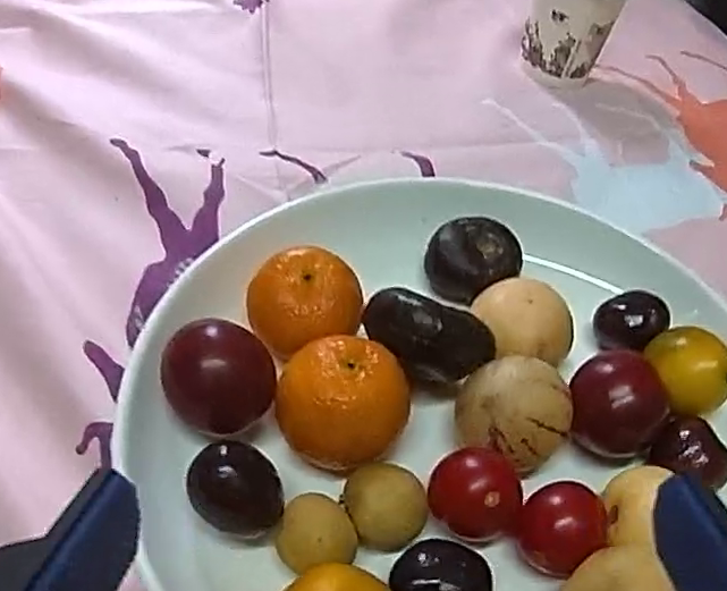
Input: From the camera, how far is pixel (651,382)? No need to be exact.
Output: About 24 cm.
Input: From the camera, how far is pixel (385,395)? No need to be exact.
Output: About 23 cm.
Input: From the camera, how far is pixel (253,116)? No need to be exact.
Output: About 41 cm.
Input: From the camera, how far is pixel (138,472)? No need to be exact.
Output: About 21 cm.
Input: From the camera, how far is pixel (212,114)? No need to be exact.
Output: About 41 cm.
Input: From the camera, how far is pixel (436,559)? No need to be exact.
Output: About 20 cm.
